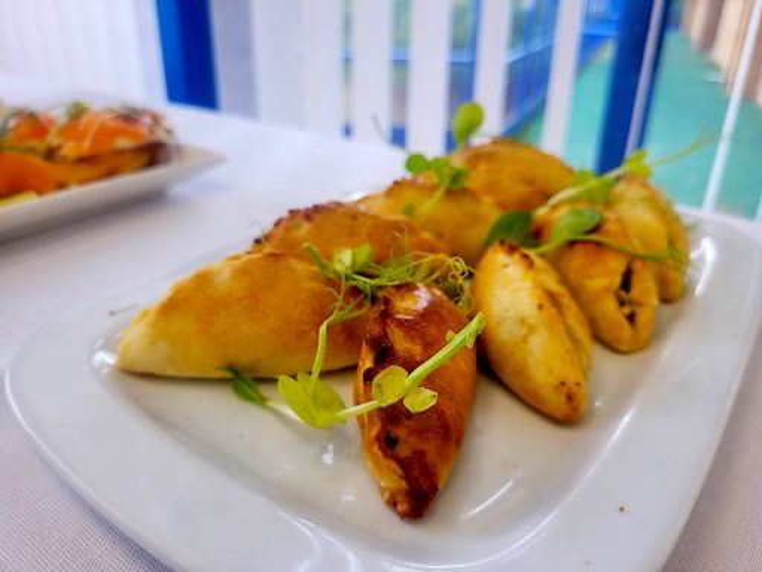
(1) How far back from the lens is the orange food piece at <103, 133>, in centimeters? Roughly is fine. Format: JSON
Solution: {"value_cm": 44}
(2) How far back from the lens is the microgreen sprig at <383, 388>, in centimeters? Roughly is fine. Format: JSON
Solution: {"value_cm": 23}
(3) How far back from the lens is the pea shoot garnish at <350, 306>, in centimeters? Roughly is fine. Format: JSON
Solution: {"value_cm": 29}
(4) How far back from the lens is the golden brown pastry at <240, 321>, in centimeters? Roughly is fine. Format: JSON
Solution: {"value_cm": 28}
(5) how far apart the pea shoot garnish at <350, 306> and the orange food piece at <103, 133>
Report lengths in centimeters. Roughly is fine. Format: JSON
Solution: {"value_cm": 21}
